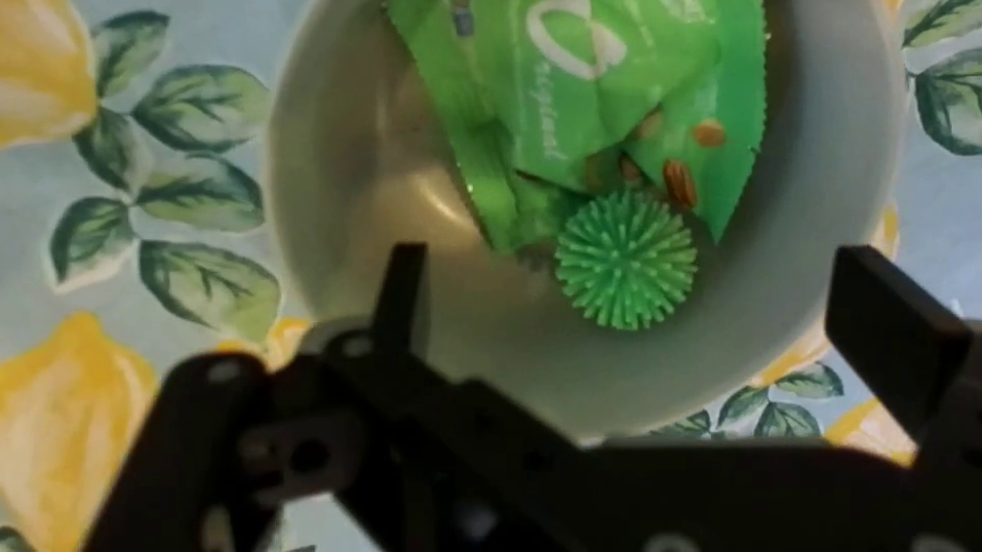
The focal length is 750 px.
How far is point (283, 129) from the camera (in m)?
0.151
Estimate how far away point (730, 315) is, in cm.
20.2
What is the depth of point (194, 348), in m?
0.240
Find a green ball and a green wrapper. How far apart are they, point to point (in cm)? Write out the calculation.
Green ball: pixel (626, 261), depth ≈ 19.8 cm
Green wrapper: pixel (582, 60), depth ≈ 18.3 cm
Offset in the image plane ≈ 5.2 cm
Depth offset = 19.8 - 18.3 = 1.5 cm
Total distance = √(offset in the image plane² + depth offset²) = √(5.2² + 1.5²) = 5.4 cm
